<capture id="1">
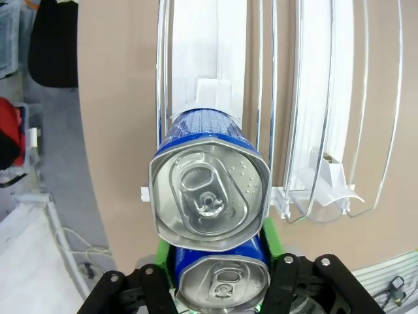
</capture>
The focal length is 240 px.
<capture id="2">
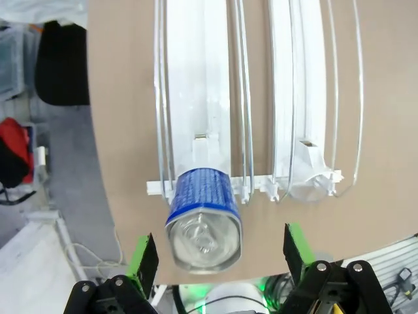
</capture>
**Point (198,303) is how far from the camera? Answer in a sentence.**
Point (198,303) sits 51.0 centimetres from the camera.

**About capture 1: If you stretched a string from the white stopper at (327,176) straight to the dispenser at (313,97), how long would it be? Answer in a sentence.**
The white stopper at (327,176) and the dispenser at (313,97) sit about 7.7 centimetres from each other.

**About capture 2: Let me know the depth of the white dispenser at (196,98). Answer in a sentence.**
The white dispenser at (196,98) has a depth from the camera of 24.7 centimetres.

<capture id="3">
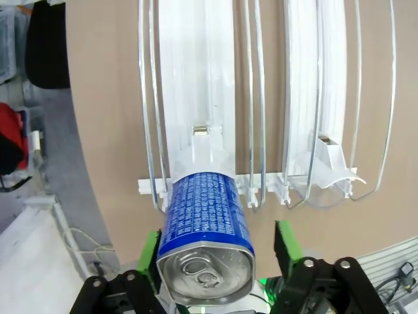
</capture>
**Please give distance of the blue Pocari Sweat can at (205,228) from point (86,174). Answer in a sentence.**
distance from the blue Pocari Sweat can at (205,228) to point (86,174) is roughly 129.3 centimetres

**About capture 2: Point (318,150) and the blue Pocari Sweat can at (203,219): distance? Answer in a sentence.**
The blue Pocari Sweat can at (203,219) lies at a distance from point (318,150) of about 15.5 centimetres.

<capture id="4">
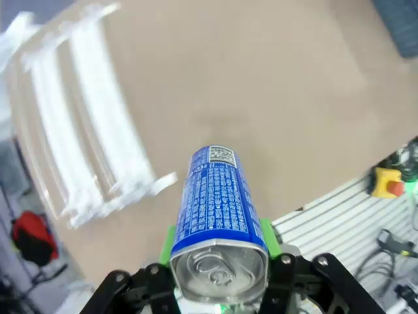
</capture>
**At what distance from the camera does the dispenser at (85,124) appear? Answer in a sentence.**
The distance between the lens and the dispenser at (85,124) is 40.0 centimetres.

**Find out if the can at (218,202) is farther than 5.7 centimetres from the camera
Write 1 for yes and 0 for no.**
1

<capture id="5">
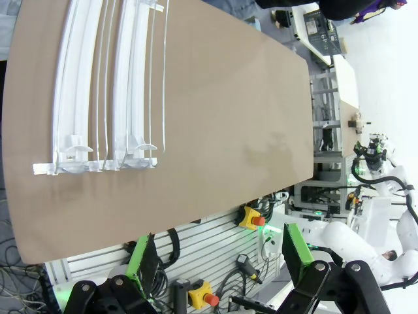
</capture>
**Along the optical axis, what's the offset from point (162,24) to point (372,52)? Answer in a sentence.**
From the viewpoint, point (372,52) is farther than point (162,24) by approximately 291.7 centimetres.

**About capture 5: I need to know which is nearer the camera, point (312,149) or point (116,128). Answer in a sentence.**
Point (312,149) and point (116,128) differ in depth, and the closer of them is point (116,128).

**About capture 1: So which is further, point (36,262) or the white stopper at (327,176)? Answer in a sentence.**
Looking at point (36,262) and the white stopper at (327,176), the one further back is point (36,262).

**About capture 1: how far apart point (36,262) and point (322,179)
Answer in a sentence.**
The Euclidean distance from point (36,262) to point (322,179) measures 156.1 centimetres.

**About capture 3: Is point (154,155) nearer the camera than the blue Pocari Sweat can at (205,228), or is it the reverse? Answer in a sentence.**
Looking at point (154,155) and the blue Pocari Sweat can at (205,228), what sits nearer the lens is the blue Pocari Sweat can at (205,228).

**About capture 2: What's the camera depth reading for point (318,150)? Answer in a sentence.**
Measured from the camera, point (318,150) is 22.9 centimetres away.

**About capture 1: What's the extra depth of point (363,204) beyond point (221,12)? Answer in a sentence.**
The depth of point (363,204) exceeds that of point (221,12) by 9.2 centimetres.

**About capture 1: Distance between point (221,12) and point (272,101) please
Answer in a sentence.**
Point (221,12) and point (272,101) are 9.7 centimetres apart.

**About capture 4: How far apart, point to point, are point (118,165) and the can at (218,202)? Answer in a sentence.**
The distance of point (118,165) from the can at (218,202) is about 32.8 centimetres.

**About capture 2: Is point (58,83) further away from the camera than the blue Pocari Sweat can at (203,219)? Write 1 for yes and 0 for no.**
1

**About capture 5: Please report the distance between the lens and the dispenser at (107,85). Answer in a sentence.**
The camera is separated from the dispenser at (107,85) by 40.0 centimetres.

